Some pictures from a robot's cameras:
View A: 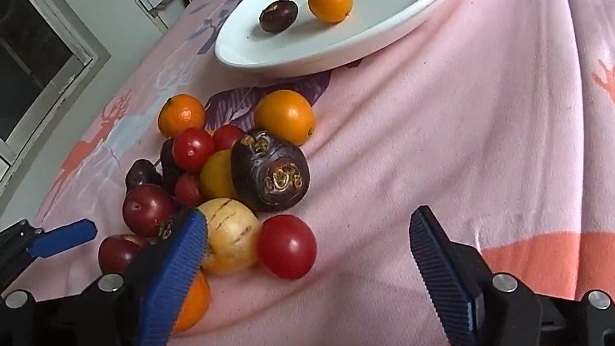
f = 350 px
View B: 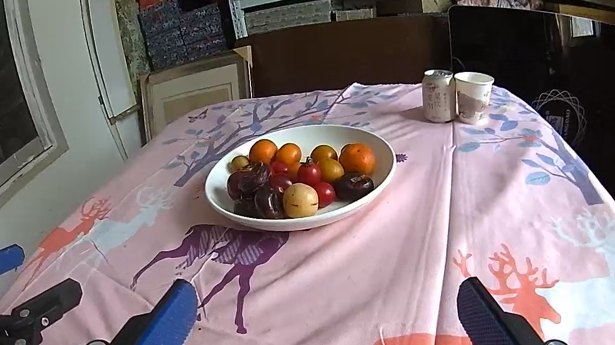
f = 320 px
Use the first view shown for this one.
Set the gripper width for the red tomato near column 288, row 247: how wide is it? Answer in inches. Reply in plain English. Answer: Side to side, the width of the red tomato near column 288, row 247 is about 1.1 inches.
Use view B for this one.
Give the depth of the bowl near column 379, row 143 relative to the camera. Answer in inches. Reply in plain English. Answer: The depth of the bowl near column 379, row 143 is 18.1 inches.
